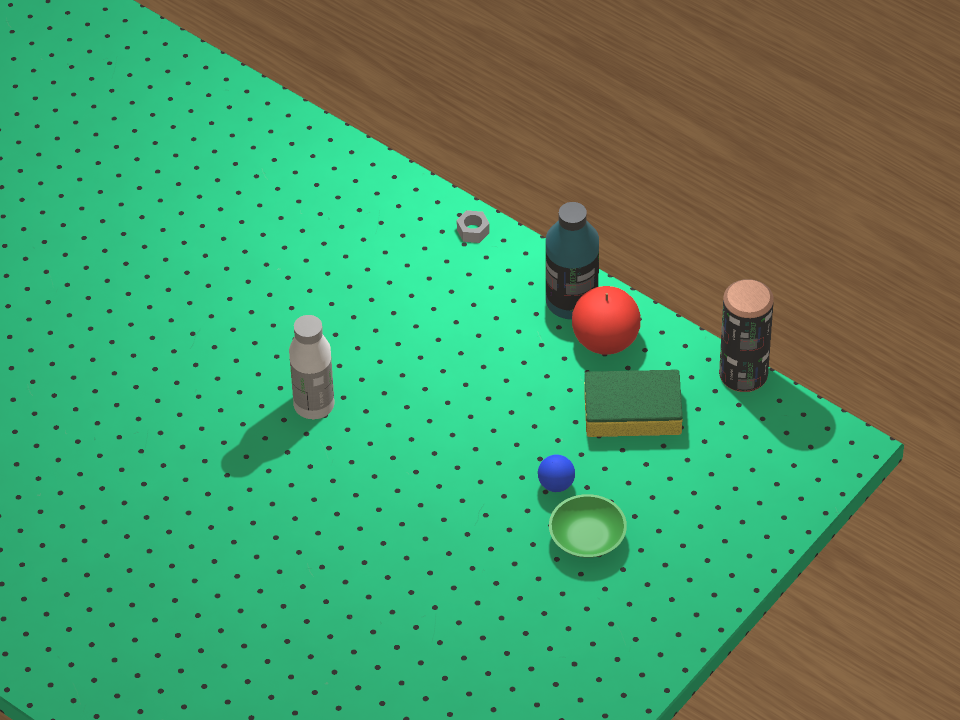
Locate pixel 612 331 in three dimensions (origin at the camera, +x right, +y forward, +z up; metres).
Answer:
(0.143, 3.987, 0.031)

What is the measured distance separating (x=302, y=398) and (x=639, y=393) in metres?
0.361

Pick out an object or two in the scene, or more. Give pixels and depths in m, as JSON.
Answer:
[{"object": "can", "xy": [746, 335], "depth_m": 3.920}, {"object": "nut", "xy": [473, 220], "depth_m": 4.151}]

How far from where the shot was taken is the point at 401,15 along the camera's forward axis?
5.451 metres

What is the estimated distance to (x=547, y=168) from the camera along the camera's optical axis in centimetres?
525.7

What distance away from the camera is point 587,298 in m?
4.003

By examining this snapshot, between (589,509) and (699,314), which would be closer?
(589,509)

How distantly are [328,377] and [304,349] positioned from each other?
0.056m

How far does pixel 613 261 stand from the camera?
5.145 m

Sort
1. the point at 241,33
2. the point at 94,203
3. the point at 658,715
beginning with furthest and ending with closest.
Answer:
the point at 241,33
the point at 94,203
the point at 658,715

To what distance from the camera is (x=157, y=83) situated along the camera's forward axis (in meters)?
4.301

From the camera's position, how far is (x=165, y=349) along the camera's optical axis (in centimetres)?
404.9

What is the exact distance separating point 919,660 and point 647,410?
92.1 cm

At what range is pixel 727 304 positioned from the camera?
3907 millimetres

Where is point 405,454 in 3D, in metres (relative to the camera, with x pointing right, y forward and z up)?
(-0.080, 3.953, -0.101)

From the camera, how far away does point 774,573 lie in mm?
3848

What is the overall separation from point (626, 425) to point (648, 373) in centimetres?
6.8

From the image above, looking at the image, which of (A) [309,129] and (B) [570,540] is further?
(A) [309,129]
